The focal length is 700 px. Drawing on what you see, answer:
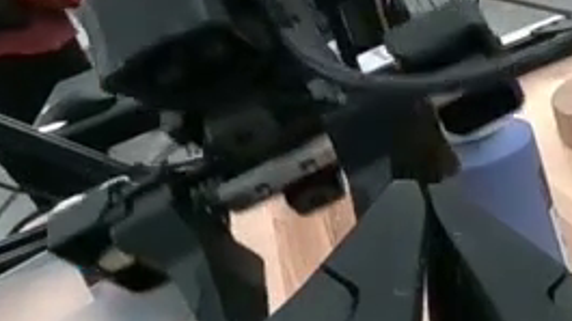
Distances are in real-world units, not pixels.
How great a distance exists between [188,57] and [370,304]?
178 millimetres

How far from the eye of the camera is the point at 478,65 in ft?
0.787

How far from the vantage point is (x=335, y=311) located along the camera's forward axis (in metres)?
0.067

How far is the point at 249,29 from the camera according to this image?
23.9 centimetres

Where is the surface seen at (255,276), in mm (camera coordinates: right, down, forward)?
(-11, 46, 289)

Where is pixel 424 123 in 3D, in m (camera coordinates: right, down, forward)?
(0.051, -0.014, 0.254)

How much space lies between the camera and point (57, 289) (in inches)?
27.16

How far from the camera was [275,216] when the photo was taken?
0.678 meters

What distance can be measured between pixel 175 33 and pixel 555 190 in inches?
14.96

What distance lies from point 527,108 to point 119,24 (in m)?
0.540

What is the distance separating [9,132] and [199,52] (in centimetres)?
59.0

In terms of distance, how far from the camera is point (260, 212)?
703mm

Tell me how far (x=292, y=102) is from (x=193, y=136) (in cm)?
4.1

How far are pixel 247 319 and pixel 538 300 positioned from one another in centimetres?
20.7

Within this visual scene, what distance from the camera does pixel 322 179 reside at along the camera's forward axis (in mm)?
276

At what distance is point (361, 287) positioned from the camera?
0.071m

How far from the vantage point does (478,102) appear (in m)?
0.268

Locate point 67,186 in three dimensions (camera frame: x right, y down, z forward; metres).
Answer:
(-0.239, 0.026, 0.811)
